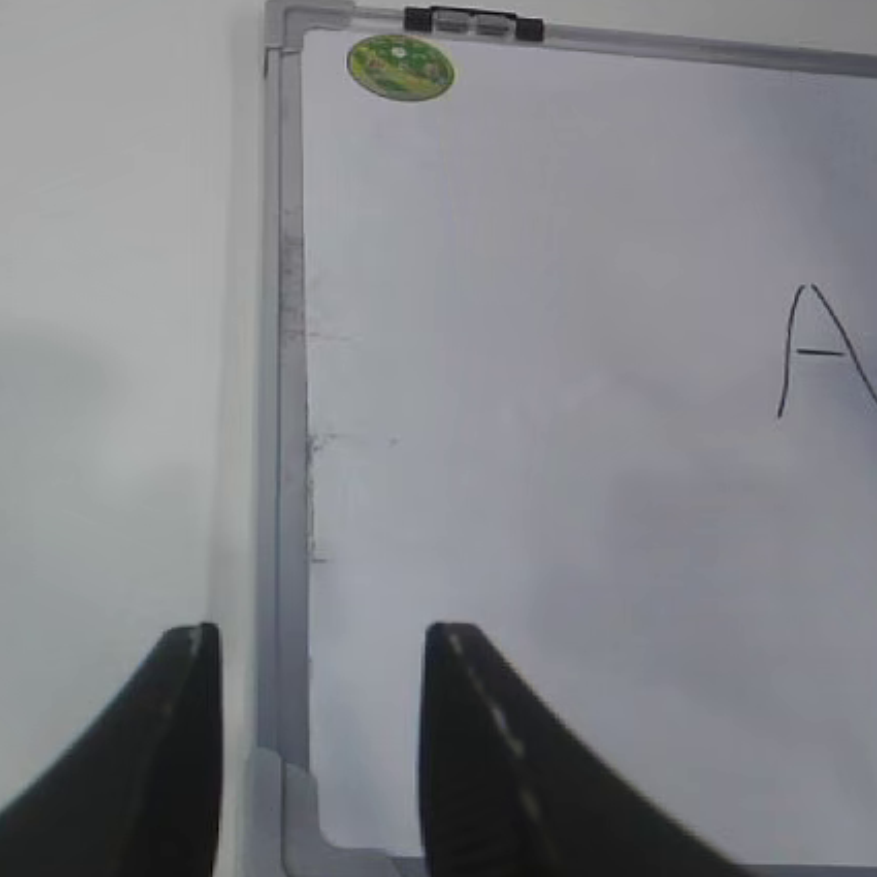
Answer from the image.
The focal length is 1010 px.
To center on the round green sticker, the arm must translate right.
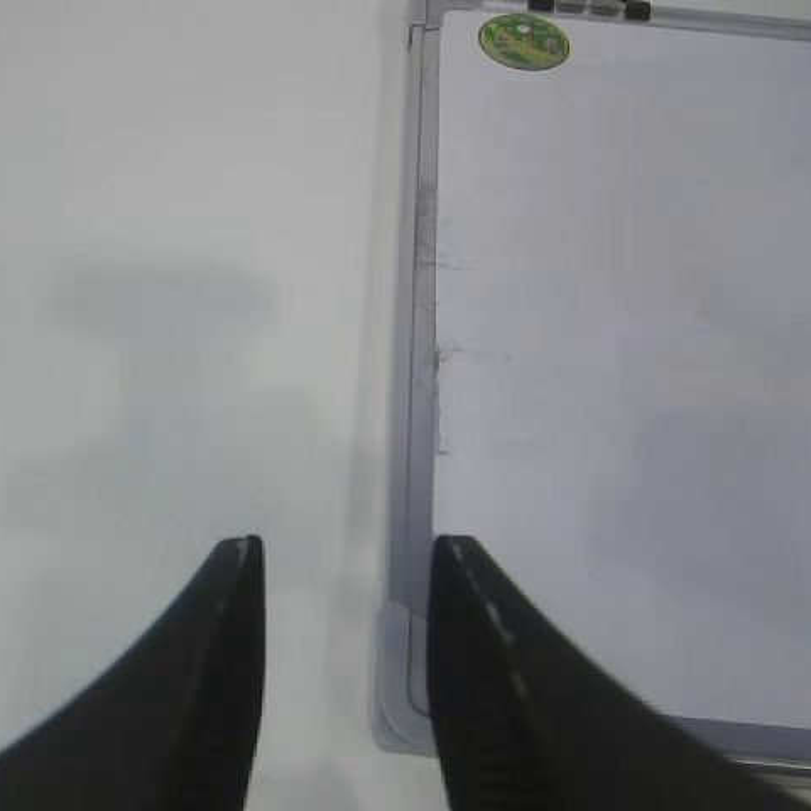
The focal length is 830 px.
To center on the round green sticker, the arm must translate right.
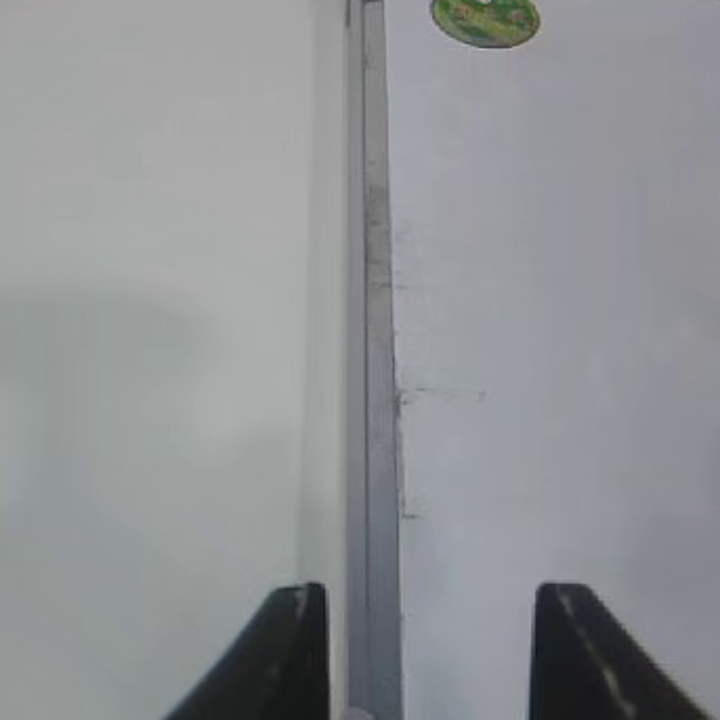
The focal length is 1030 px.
To center on the round green sticker, the arm must translate right.
